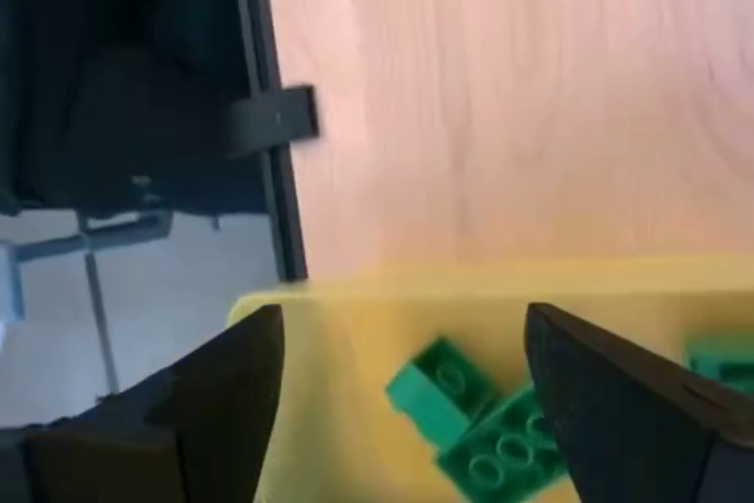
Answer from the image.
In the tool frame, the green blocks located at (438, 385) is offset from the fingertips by 2.3 cm right, 7.2 cm down and 7.6 cm forward.
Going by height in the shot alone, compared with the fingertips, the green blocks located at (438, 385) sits lower.
